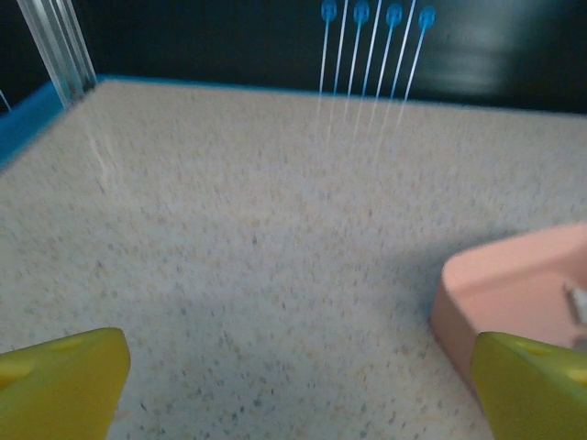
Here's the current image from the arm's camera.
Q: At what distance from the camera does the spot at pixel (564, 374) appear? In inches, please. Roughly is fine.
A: I'd say 3 in.
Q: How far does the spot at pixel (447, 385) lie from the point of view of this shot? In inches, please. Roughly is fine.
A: I'd estimate 7 in.
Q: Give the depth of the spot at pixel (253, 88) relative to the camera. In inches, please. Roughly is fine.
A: Somewhere near 19 in.
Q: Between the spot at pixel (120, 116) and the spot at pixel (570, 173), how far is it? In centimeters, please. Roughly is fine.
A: About 46 cm apart.
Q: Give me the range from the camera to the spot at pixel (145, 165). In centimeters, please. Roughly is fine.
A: It's 32 cm away.
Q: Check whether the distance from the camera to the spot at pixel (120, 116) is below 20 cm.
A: No.
